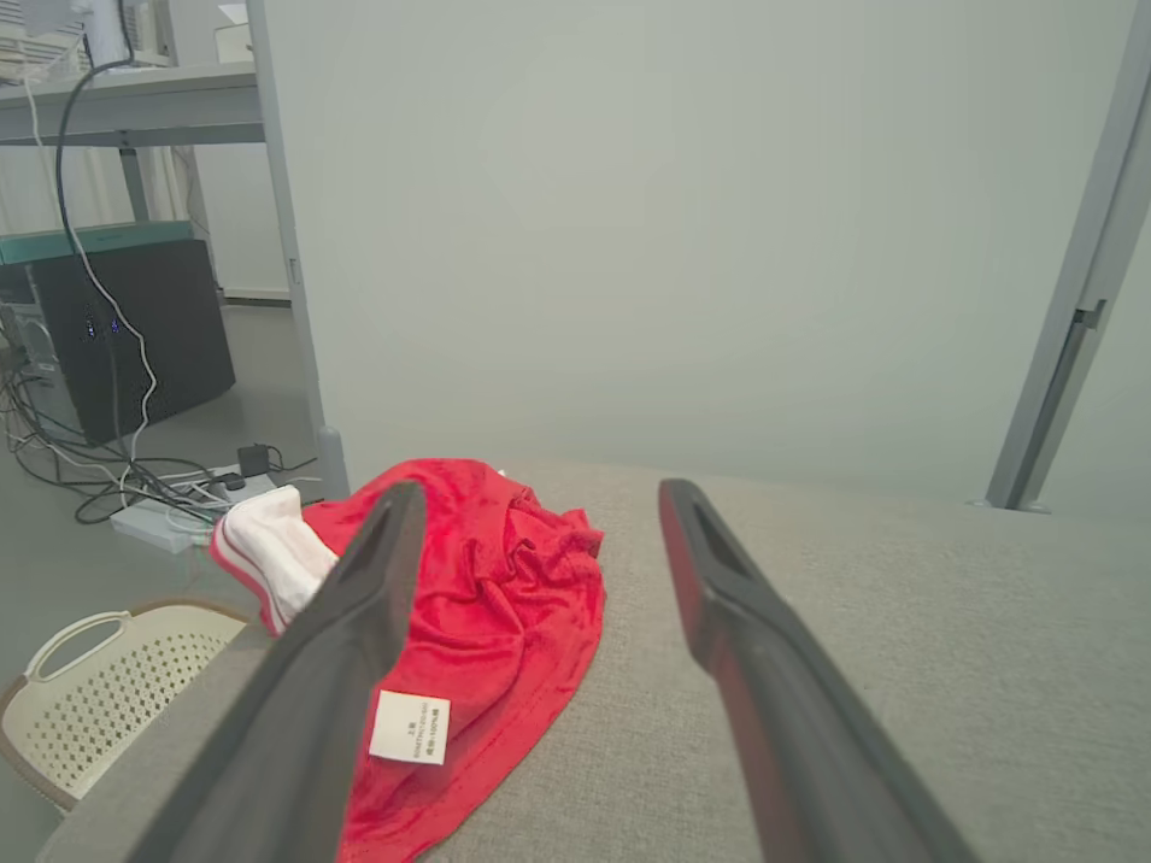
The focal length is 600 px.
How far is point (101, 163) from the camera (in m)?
2.104
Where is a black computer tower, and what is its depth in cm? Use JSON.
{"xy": [76, 340], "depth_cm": 139.8}
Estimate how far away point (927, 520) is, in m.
0.467
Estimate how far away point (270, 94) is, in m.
0.773
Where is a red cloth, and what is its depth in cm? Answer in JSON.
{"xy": [510, 583], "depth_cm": 35.1}
